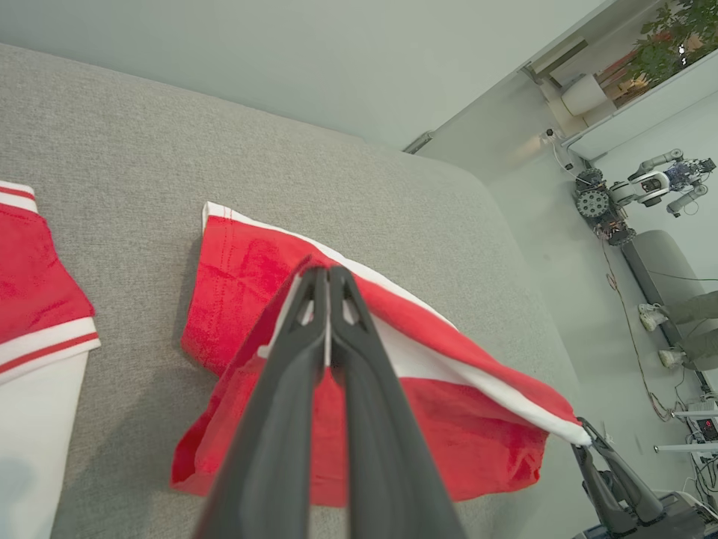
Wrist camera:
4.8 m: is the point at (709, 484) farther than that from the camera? No
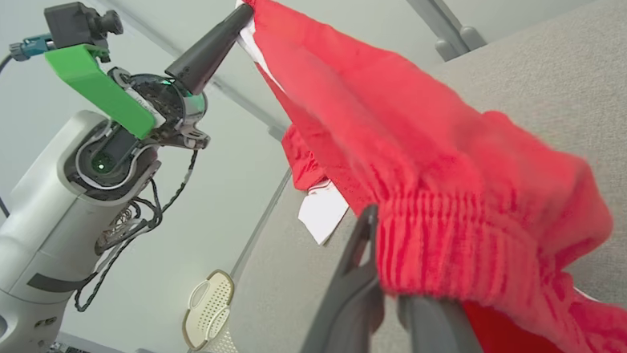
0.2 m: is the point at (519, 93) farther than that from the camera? Yes
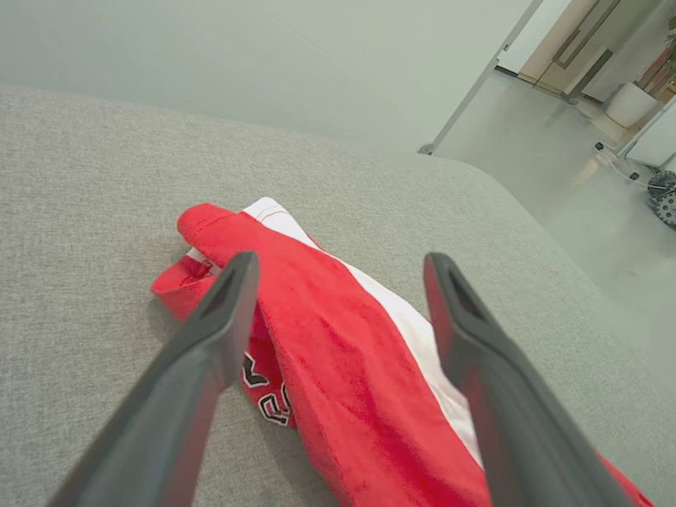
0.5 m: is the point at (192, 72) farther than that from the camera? Yes
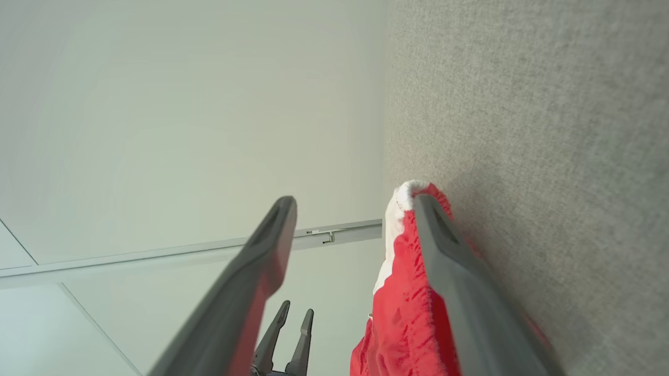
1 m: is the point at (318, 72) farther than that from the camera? No
